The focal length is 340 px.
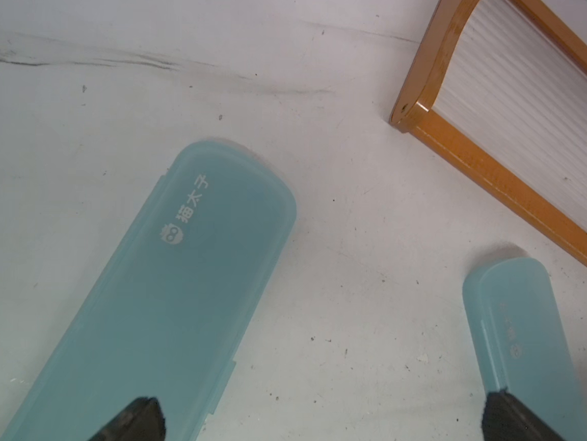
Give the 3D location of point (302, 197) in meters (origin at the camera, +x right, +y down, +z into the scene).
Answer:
(0.007, -0.014, 0.219)

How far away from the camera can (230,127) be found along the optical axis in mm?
211

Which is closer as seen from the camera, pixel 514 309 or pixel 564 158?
pixel 514 309

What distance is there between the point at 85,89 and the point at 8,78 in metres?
0.03

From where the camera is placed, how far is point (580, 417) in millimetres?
256

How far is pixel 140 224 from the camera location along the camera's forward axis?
6.87 inches

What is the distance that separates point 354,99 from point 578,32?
29.3 centimetres

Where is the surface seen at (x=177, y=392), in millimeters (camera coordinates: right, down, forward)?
(-55, 77, 168)

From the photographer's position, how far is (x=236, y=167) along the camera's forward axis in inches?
7.52

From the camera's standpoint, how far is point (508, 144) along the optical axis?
271 mm

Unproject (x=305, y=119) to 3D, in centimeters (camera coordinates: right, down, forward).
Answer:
(0.9, -6.3, 22.8)

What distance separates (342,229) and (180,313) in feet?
0.35

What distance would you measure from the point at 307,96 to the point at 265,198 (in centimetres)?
8.0

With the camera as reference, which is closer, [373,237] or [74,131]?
[74,131]

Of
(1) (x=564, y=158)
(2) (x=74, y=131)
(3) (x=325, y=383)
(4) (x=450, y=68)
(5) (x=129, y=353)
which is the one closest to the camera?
(5) (x=129, y=353)

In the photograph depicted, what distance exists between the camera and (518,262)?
26.0 cm

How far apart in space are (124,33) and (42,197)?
0.10 meters

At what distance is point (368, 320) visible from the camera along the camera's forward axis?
0.22 metres

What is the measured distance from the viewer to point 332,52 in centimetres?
24.2

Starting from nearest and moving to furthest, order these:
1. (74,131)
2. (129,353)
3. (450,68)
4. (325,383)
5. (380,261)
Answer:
(129,353)
(74,131)
(325,383)
(380,261)
(450,68)

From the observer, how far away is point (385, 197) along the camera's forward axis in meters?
0.24

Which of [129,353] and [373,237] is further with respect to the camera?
[373,237]

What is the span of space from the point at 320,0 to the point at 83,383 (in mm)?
259
